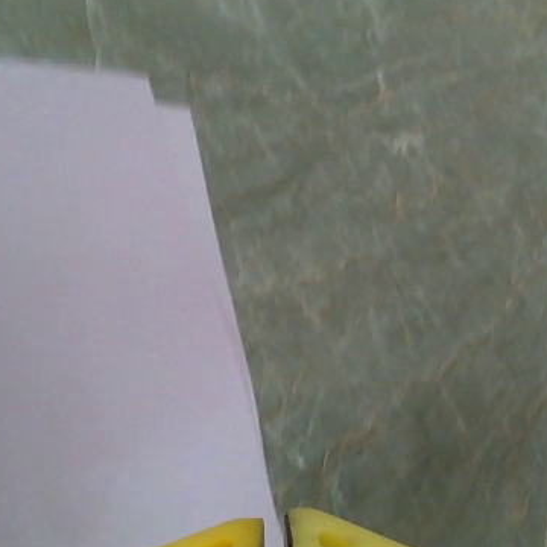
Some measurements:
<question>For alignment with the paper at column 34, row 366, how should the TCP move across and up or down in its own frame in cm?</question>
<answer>5.6 centimetres to the left; 0.3 centimetres up.</answer>
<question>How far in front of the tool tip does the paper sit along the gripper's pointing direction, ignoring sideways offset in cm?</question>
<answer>4.9 centimetres.</answer>
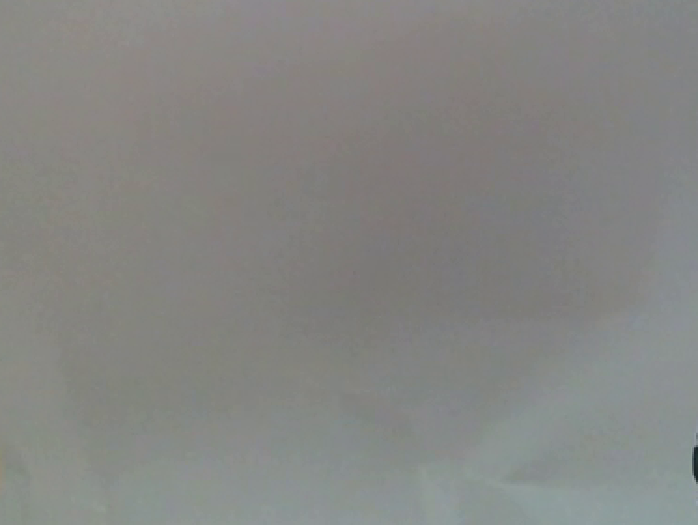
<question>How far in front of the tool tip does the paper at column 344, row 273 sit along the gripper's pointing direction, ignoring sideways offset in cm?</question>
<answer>5.1 centimetres.</answer>
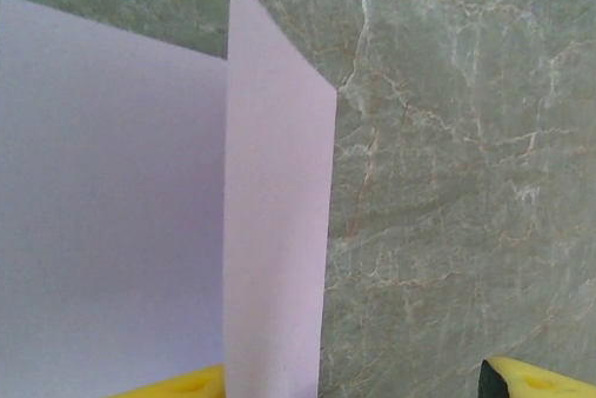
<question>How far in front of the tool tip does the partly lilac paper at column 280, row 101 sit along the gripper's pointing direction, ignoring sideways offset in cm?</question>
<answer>7.2 centimetres.</answer>
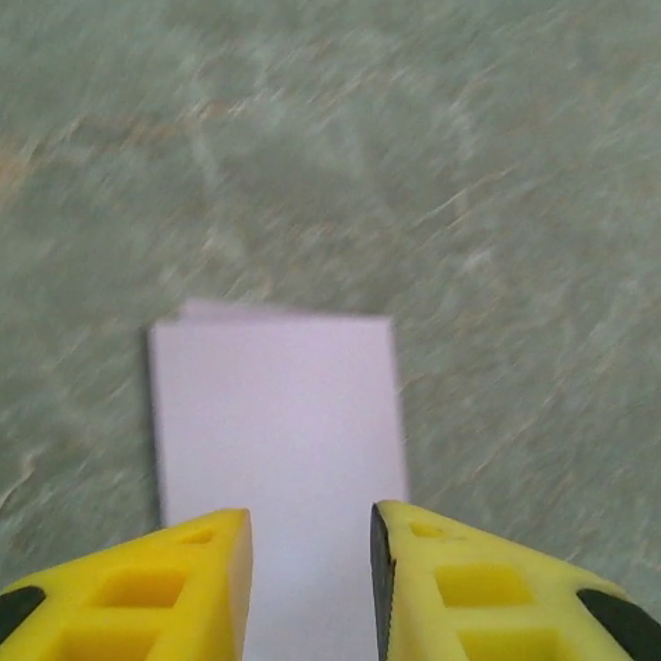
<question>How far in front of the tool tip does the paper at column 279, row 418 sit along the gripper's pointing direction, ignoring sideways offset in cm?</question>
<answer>8.7 centimetres.</answer>
